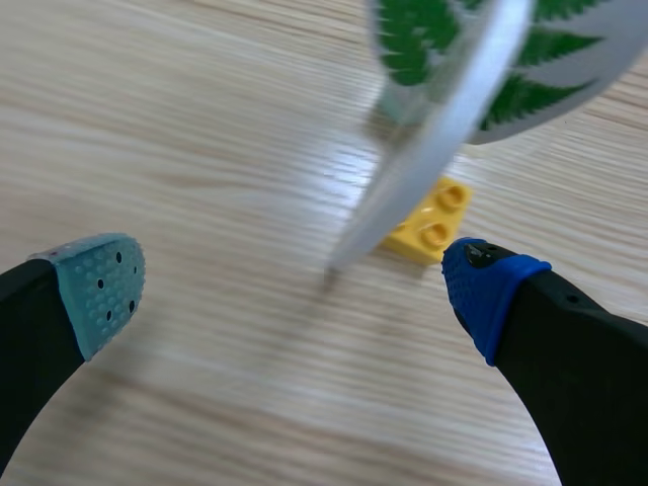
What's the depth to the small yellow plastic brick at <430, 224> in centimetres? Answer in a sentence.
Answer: The small yellow plastic brick at <430, 224> sits 15.1 cm from the camera.
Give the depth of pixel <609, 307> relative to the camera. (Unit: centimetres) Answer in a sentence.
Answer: Pixel <609, 307> lies at roughly 17.2 cm from the camera.
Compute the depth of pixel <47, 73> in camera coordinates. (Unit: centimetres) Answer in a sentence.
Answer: From where the picture was taken, pixel <47, 73> is about 17.3 cm away.
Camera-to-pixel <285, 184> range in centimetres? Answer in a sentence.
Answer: The range from the camera to pixel <285, 184> is 17.2 cm.
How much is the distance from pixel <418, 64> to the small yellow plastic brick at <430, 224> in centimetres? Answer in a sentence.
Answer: The direct distance between pixel <418, 64> and the small yellow plastic brick at <430, 224> works out to 5.7 cm.
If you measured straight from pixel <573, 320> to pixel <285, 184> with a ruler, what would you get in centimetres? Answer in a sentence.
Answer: The actual distance between pixel <573, 320> and pixel <285, 184> is close to 12.5 cm.
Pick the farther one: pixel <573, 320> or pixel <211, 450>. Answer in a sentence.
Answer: Seen from the camera, of pixel <573, 320> and pixel <211, 450> the further one is pixel <211, 450>.
